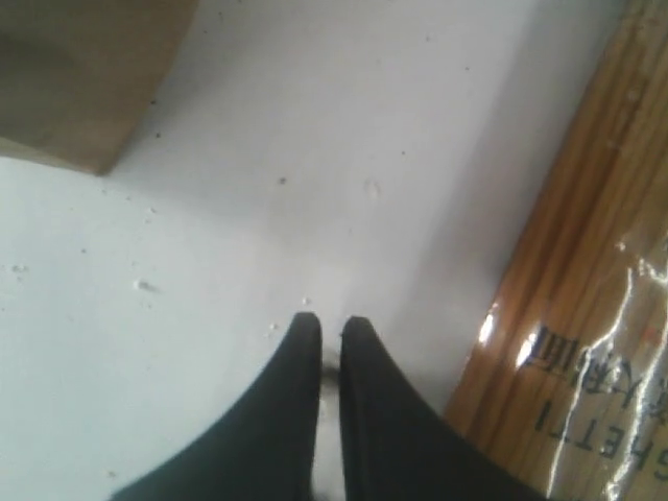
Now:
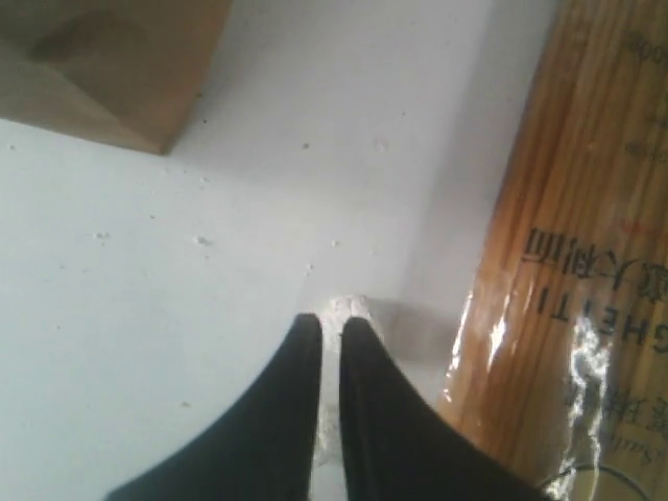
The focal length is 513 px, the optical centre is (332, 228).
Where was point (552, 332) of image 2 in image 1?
[548, 452]
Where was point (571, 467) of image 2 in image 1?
out of view
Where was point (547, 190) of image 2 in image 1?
[565, 283]
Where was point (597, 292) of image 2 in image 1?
[604, 410]
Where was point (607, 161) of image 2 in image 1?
[641, 257]
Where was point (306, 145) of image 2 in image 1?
[280, 180]
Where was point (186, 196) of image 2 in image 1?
[128, 228]
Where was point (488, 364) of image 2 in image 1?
hidden
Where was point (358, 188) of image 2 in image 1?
[340, 237]
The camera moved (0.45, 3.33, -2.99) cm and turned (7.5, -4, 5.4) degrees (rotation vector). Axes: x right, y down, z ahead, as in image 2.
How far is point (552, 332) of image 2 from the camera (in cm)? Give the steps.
Same point in image 1: (548, 452)
Lens distortion: small
With the camera's turn undone = (548, 452) rotated by (-7.5, 4, -5.4) degrees = (634, 521)
Shift in y = 521 − 332 = 189 px
Pixels from centre = 521 − 228 = 293 px
Depth = (focal length × move down − pixels from centre × move ahead) ÷ shift = (513 × 3.33 − 293 × (-2.99)) ÷ 189 = (1708.29 − (-876.07)) ÷ 189 = 2584.36 ÷ 189 = 13.7 cm
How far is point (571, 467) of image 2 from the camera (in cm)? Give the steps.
Same point in image 1: out of view, so can't triangulate
Depth by eye ≈ 13.5 cm
